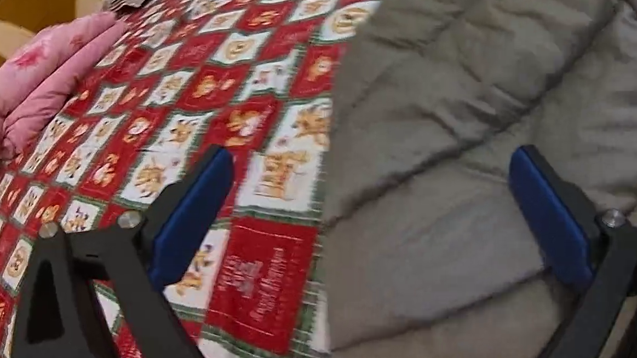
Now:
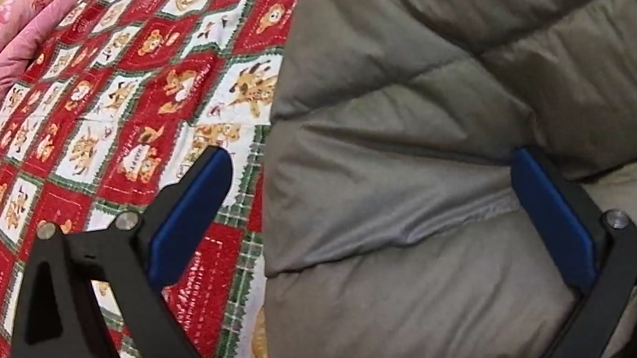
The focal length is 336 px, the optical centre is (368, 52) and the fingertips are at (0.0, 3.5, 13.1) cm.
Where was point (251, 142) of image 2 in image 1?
[318, 163]
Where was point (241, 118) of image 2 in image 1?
[306, 147]
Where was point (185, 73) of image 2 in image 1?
[248, 113]
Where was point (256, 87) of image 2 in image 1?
[317, 123]
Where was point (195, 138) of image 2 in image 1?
[266, 164]
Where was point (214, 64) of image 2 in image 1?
[275, 106]
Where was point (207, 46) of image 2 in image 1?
[266, 91]
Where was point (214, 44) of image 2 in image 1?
[272, 89]
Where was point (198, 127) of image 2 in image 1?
[268, 155]
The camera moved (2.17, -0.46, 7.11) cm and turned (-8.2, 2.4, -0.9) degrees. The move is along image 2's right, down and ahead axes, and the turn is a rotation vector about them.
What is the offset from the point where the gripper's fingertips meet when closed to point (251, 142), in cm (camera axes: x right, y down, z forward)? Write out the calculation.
Same point in image 1: (318, 163)
Lens distortion: too large to triangulate
Estimated depth ~ 20.3 cm
Right of the camera ~ -7.6 cm
Down from the camera ~ 5.8 cm
Offset = (right, down, depth) - fingertips = (-7.6, 5.8, 20.3) - (0.0, 3.5, 13.1) = (-7.6, 2.3, 7.2) cm
Between the fingers? no
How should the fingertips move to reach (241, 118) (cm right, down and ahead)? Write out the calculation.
Same point in image 1: (306, 147)
Lens distortion: too large to triangulate
Estimated depth ~ 22.0 cm
Right of the camera ~ -8.9 cm
Down from the camera ~ 4.7 cm
Offset = (right, down, depth) - fingertips = (-8.9, 4.7, 22.0) - (0.0, 3.5, 13.1) = (-8.9, 1.2, 8.9) cm
Between the fingers? no
